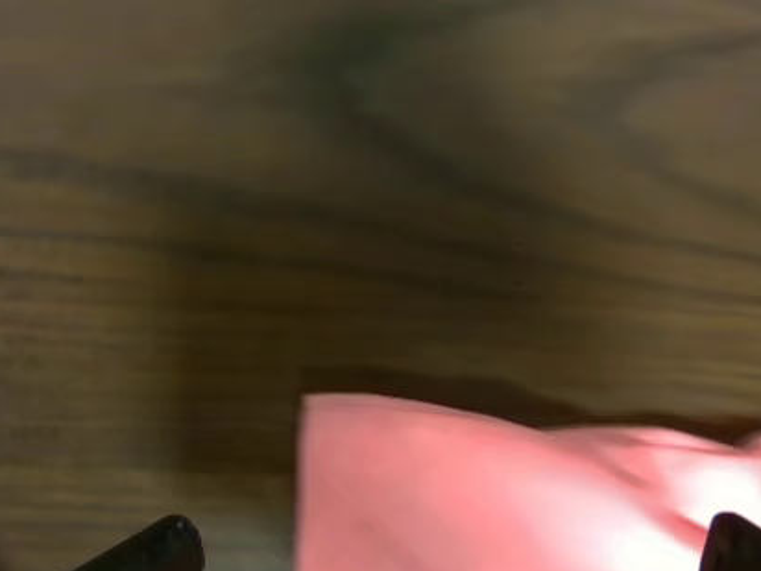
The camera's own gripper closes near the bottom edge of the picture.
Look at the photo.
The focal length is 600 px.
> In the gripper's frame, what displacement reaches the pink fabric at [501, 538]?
right by 0.7 in; down by 2.0 in; forward by 2.1 in
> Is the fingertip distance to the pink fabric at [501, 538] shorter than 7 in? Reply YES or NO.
YES
